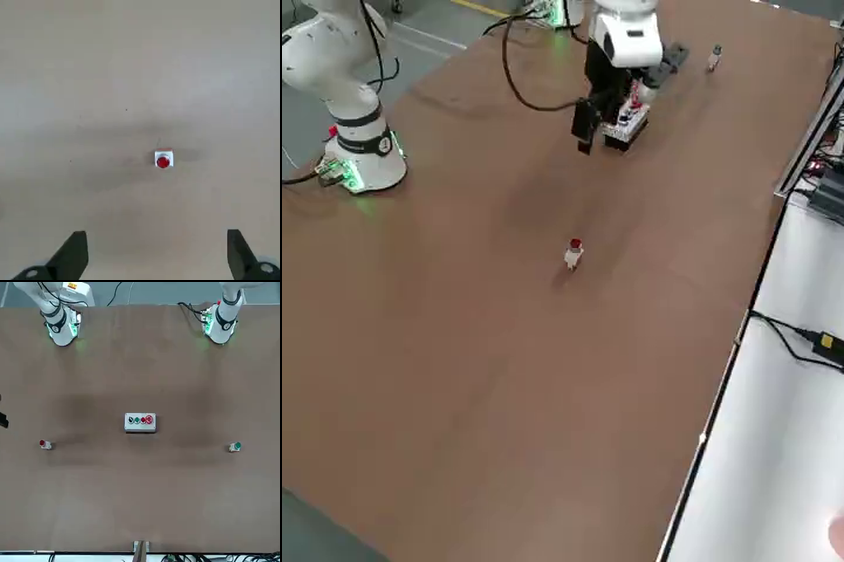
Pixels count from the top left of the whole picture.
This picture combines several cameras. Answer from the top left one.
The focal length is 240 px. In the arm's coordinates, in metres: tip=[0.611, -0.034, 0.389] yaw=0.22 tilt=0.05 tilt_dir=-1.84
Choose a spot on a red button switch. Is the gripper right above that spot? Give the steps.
Red button switch: at (164, 160)
Going straight down, the gripper lands at: (173, 144)
Gap right in the picture ≈ -0.018 m
Gap up in the picture ≈ -0.026 m
Picture right, in the arm's axes = (cos(yaw), sin(yaw)) = (cos(0.22), sin(0.22)) = (0.976, 0.218)
Picture up, in the arm's axes = (-sin(yaw), cos(yaw)) = (-0.218, 0.976)
Move = gap right * picture right + gap up * picture up = -0.018 * (0.976, 0.218) + (-0.026) * (-0.218, 0.976) = (-0.012, -0.029) m
Target = tip + move = (0.611, -0.034) + (-0.012, -0.029) = (0.599, -0.063) m
Distance to move = sqrt((-0.012)^2 + (-0.029)^2) = 0.031 m
Lined up (within 0.02 m)? 0.031 >= 0.02, so no
